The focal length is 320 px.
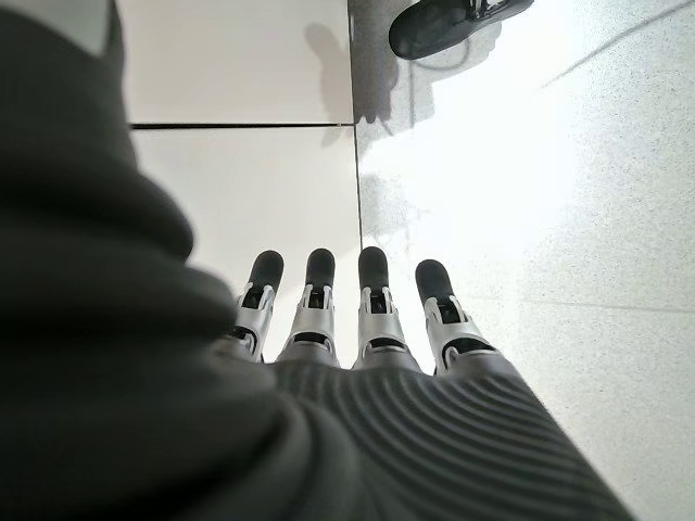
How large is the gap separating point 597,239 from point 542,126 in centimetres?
17.7

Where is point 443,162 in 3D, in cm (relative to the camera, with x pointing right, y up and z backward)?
(18.0, 14.6, -47.0)

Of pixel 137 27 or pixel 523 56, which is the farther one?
pixel 523 56

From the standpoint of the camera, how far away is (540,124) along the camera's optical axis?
1.404 ft

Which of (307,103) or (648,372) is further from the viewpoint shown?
(648,372)

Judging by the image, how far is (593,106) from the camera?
41.2 centimetres

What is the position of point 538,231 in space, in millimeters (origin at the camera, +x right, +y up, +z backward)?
(315, 45, -469)

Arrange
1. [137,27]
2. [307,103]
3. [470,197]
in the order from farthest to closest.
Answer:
1. [470,197]
2. [307,103]
3. [137,27]

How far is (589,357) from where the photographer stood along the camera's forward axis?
512mm

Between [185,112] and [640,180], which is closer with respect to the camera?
[185,112]

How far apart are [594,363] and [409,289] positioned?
1.008 ft

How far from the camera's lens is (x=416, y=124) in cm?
46.1

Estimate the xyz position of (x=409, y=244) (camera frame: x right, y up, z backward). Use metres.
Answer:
(0.145, 0.030, -0.521)

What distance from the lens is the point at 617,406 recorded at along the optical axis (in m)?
0.522

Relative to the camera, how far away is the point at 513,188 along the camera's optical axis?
0.458 m

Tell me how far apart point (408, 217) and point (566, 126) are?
22.8 centimetres

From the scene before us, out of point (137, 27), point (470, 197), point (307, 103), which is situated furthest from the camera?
point (470, 197)

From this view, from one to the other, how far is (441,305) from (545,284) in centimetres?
49.0

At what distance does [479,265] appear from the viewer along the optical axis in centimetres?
50.7

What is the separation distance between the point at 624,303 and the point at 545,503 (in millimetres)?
593

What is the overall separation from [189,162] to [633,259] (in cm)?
57.8

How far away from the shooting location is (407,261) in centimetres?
52.8

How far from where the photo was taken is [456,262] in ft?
1.686
